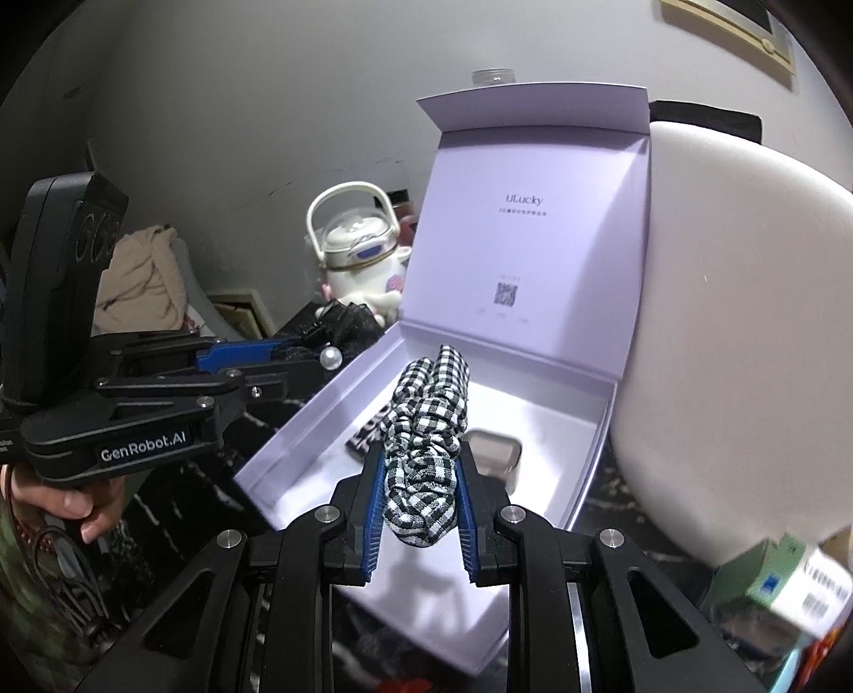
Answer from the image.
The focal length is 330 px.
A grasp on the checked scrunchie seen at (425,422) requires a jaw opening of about 27 millimetres.
